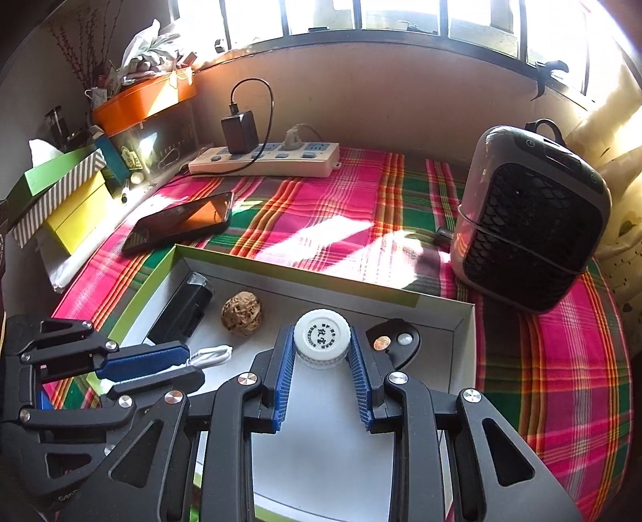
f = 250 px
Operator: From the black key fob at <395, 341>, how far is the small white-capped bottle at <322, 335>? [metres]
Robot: 0.052 m
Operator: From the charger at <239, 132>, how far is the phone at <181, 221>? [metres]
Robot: 0.164 m
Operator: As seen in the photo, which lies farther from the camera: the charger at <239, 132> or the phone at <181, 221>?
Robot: the charger
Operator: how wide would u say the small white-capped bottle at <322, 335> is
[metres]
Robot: 0.026 m
